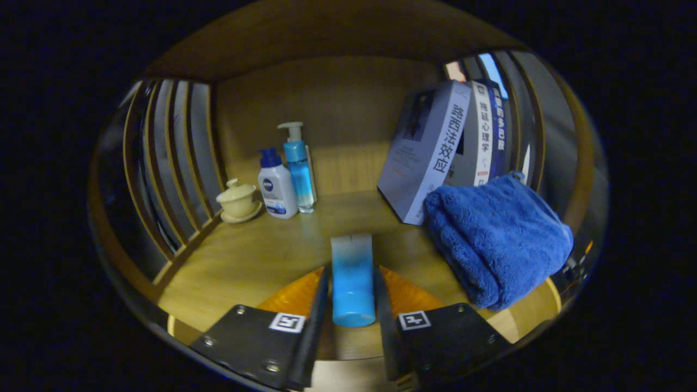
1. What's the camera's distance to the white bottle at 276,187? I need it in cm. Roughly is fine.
Approx. 26cm.
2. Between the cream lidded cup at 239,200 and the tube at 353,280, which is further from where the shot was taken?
The cream lidded cup.
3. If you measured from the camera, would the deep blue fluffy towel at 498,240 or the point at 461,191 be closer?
The deep blue fluffy towel at 498,240.
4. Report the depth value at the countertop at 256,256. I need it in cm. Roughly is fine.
Approx. 21cm.
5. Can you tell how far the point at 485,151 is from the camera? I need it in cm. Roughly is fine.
Approx. 19cm.
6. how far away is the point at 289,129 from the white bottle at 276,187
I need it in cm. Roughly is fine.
Approx. 11cm.
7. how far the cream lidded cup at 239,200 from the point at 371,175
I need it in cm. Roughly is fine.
Approx. 27cm.
